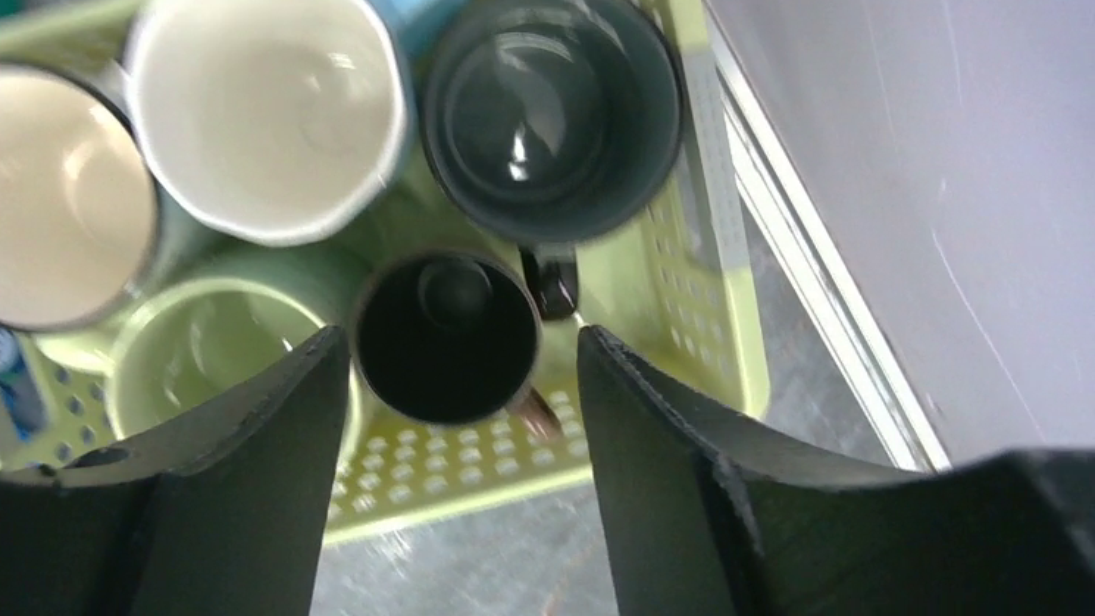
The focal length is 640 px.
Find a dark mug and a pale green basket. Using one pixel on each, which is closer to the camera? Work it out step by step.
Dark mug: pixel (447, 321), depth ≈ 25.7 cm
Pale green basket: pixel (668, 281), depth ≈ 28.7 cm
Depths: 25.7 < 28.7
Closer: dark mug
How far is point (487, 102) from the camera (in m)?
0.253
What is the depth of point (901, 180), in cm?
25.8
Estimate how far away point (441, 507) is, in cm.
24.1
